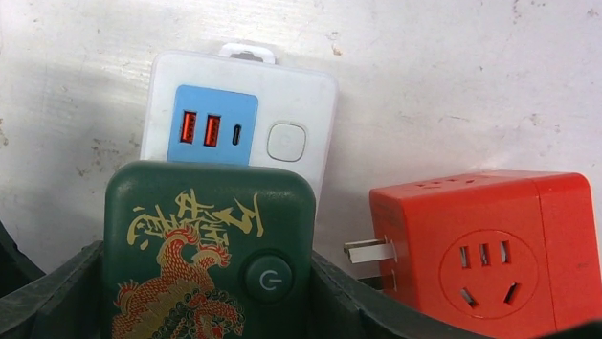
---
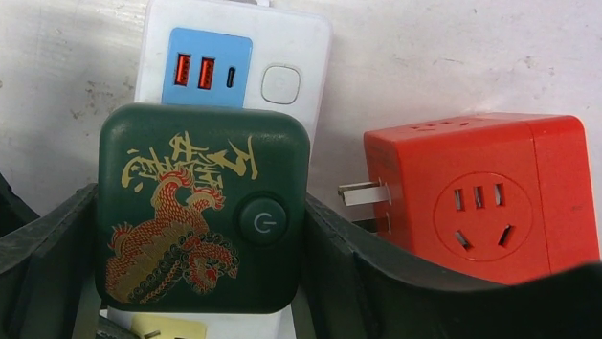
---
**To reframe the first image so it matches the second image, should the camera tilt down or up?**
down

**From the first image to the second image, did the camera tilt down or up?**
down

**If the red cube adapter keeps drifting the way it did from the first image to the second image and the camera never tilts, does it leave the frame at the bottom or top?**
top

